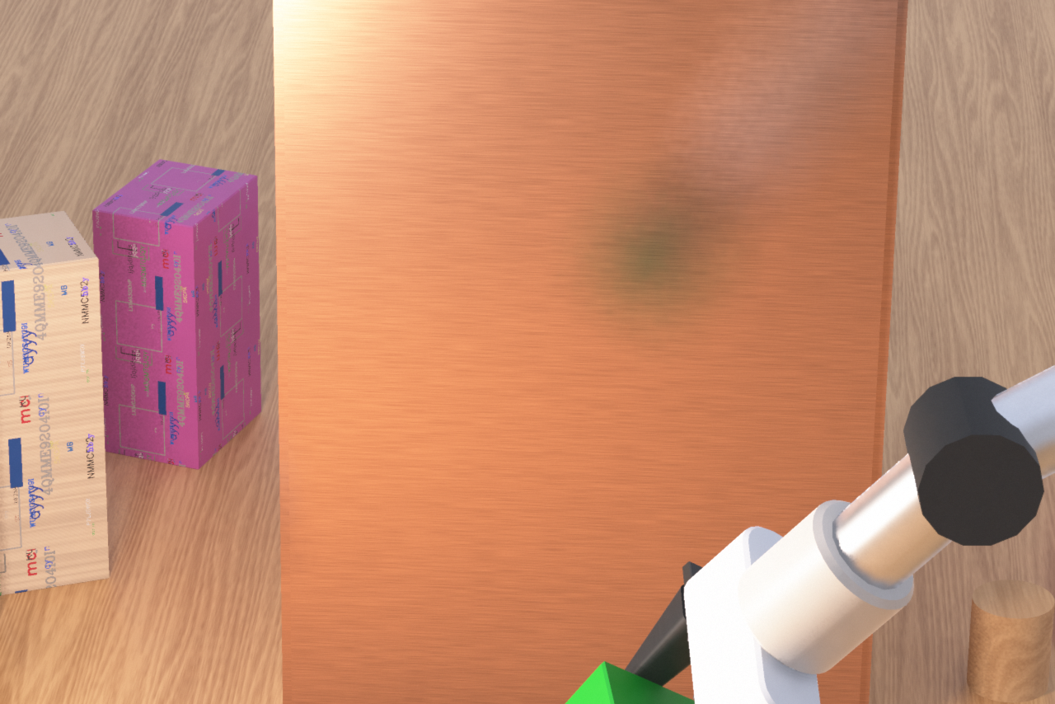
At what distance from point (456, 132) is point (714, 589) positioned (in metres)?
0.342

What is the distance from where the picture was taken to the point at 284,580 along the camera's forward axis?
7.102 feet

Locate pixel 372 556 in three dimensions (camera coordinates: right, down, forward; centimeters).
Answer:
(-8.3, 11.0, 215.2)

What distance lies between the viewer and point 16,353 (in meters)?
2.269

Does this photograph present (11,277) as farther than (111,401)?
No

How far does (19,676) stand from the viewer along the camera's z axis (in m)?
2.242

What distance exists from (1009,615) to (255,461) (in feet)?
1.717

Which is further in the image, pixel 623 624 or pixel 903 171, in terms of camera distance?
pixel 903 171

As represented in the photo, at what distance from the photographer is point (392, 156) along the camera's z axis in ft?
6.742

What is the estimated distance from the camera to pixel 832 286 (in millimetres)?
2072

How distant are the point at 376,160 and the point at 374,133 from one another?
15 mm

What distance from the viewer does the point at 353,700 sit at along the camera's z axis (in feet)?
7.183

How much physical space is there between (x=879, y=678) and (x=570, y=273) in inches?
13.16

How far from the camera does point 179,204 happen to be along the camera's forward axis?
2.444 meters

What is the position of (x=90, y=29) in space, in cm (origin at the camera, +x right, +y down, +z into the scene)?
(-34.8, -25.7, 319.5)

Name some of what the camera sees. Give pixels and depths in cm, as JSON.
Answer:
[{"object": "box", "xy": [179, 312], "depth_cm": 243.9}]

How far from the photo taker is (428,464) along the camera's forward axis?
212.7cm

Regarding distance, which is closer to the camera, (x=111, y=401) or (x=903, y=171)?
(x=111, y=401)
